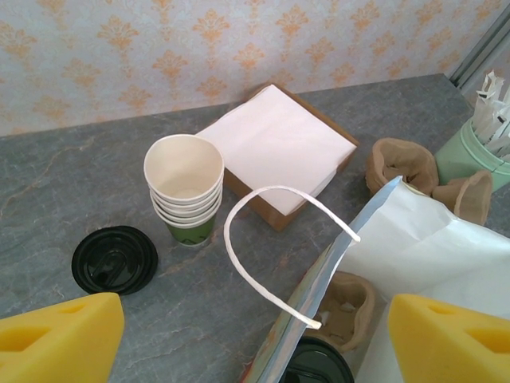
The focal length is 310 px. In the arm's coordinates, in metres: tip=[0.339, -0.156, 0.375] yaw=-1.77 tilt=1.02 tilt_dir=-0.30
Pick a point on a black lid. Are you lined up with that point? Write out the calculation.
Black lid: pixel (115, 258)
Where the gripper would land if lowered straight down: (215, 368)
Gap right in the image ≈ -0.139 m
Gap up in the image ≈ 0.123 m
Image right, in the arm's axes = (cos(yaw), sin(yaw)) = (cos(-1.77), sin(-1.77)) = (-0.198, -0.980)
Image up, in the arm's axes = (-sin(yaw), cos(yaw)) = (0.980, -0.198)
Move = gap right * image right + gap up * image up = -0.139 * (-0.198, -0.980) + 0.123 * (0.980, -0.198) = (0.148, 0.112) m
Target = tip + move = (0.339, -0.156) + (0.148, 0.112) = (0.487, -0.044) m
Distance to move = sqrt(0.148^2 + 0.112^2) = 0.186 m
Lined up (within 0.02 m)? 0.186 >= 0.02, so no
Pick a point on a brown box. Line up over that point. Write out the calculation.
Brown box: pixel (272, 215)
Where the gripper would land if lowered straight down: (215, 368)
Gap right in the image ≈ 0.075 m
Gap up in the image ≈ 0.207 m
Image right, in the arm's axes = (cos(yaw), sin(yaw)) = (cos(-1.77), sin(-1.77)) = (-0.198, -0.980)
Image up, in the arm's axes = (-sin(yaw), cos(yaw)) = (0.980, -0.198)
Move = gap right * image right + gap up * image up = 0.075 * (-0.198, -0.980) + 0.207 * (0.980, -0.198) = (0.188, -0.114) m
Target = tip + move = (0.339, -0.156) + (0.188, -0.114) = (0.527, -0.270) m
Distance to move = sqrt(0.188^2 + (-0.114)^2) = 0.220 m
Already lined up (within 0.02 m)? 0.220 >= 0.02, so no
